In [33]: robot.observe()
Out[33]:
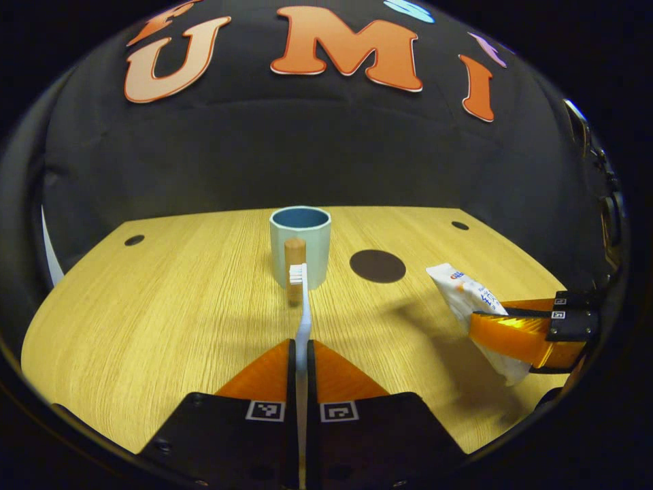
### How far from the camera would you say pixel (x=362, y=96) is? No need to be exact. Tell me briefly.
Looks like 38 centimeters.

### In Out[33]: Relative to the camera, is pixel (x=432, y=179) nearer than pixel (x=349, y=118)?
No.

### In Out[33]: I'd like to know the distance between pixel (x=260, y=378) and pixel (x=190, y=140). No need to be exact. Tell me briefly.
~55 centimeters

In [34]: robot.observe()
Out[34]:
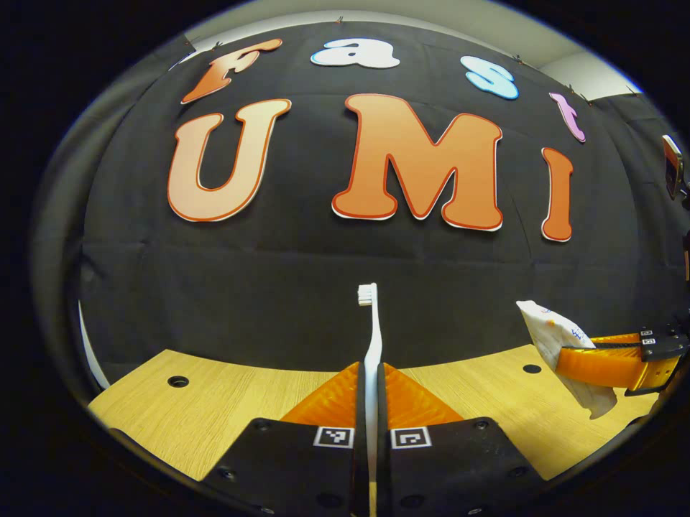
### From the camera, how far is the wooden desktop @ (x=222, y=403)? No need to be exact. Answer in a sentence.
I'd say 33 centimeters.

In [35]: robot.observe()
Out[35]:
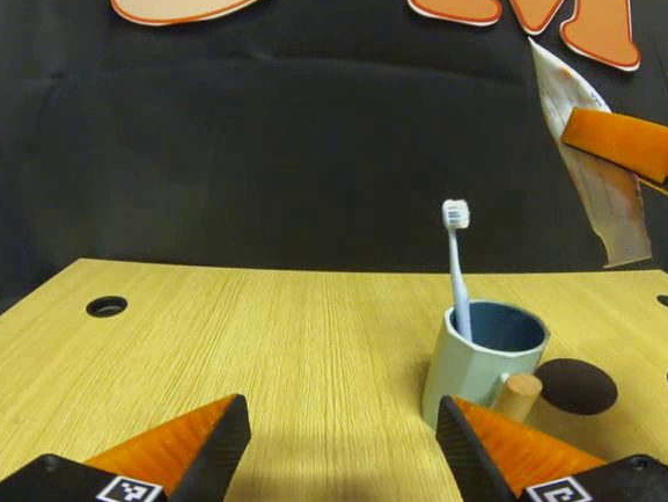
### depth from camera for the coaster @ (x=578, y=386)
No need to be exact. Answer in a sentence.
I'd say 30 centimeters.

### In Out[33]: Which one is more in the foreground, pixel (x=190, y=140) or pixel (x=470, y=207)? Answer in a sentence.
That's pixel (x=190, y=140).

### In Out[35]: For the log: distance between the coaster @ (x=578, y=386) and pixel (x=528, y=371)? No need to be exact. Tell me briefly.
Roughly 15 centimeters in a straight line.

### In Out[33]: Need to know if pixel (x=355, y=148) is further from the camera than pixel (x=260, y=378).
Yes.

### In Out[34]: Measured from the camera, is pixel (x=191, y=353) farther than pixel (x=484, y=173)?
Yes.

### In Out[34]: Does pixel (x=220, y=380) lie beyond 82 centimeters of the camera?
No.

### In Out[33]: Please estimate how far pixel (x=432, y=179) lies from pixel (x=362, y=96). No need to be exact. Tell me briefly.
Roughly 33 centimeters in a straight line.

